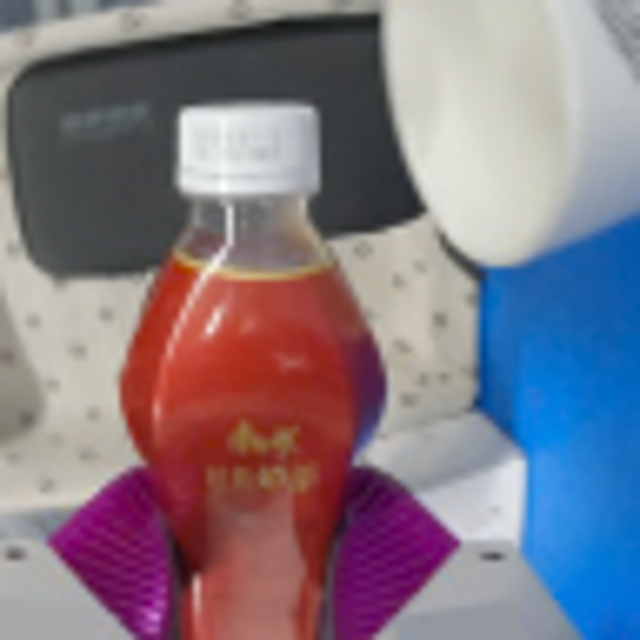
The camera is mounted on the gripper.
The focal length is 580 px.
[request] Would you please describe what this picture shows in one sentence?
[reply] A clear bottle of red liquid with a white cap sits between purple gripper fingers, with a dark rounded object on a cream patterned surface, a white cylindrical object and a bright blue surface behind it.
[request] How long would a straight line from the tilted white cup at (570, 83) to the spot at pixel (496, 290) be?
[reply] 21.8 centimetres
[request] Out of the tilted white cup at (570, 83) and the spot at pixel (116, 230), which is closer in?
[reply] the tilted white cup at (570, 83)
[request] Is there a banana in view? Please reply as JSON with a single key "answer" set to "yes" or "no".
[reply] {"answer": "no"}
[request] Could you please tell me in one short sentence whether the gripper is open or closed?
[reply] The gripper is closed around a bottle.
